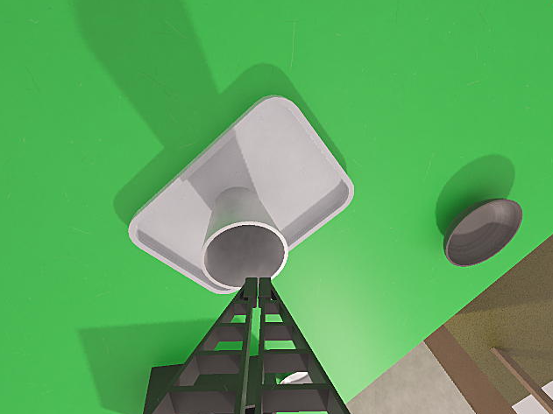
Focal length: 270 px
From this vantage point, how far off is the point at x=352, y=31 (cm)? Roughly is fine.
Around 23 cm.
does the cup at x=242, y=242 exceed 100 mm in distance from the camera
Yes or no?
yes
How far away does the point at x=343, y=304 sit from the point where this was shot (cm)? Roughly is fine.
About 42 cm from the camera.
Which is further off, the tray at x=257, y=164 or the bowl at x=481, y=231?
That's the bowl.
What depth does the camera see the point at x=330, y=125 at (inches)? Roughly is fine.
It's roughly 11 in from the lens.
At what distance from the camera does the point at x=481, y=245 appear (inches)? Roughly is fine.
It's 16 in away.
